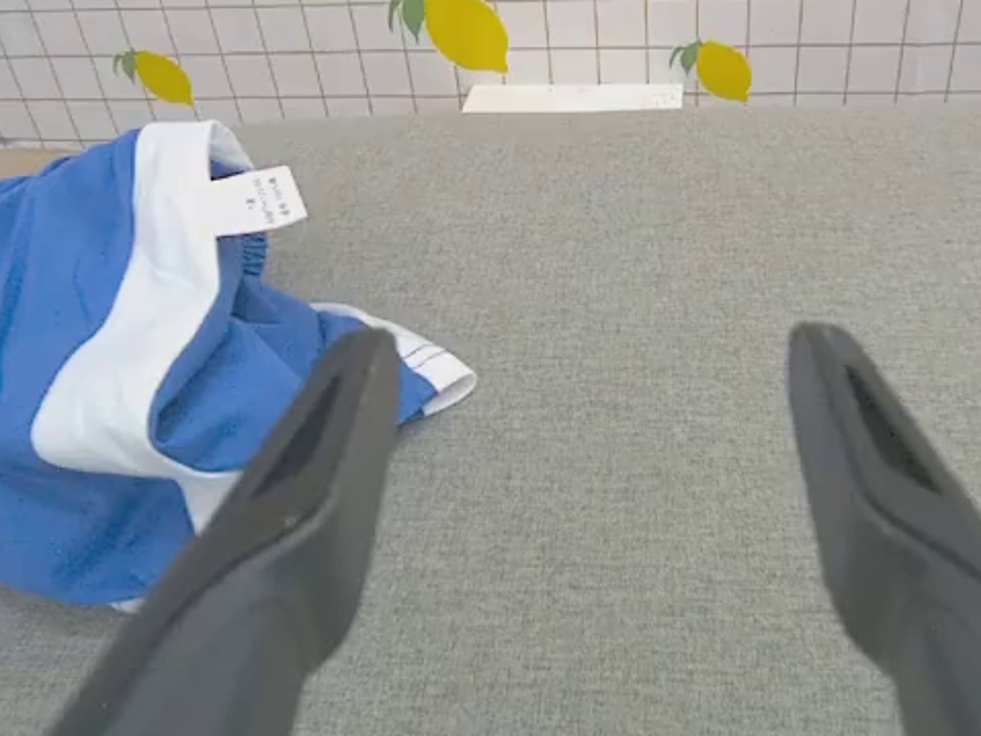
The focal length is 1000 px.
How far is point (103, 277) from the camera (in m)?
0.283
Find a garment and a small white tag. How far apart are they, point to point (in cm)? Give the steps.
Garment: pixel (76, 351), depth ≈ 25.6 cm
Small white tag: pixel (250, 203), depth ≈ 29.1 cm
Offset across the image ≈ 5.4 cm
Depth offset = 29.1 − 25.6 = 3.5 cm
Total distance = √(offset across the image² + depth offset²) = √(5.4² + 3.5²) = 6.4 cm
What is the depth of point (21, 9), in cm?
104.6
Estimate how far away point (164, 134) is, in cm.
30.7
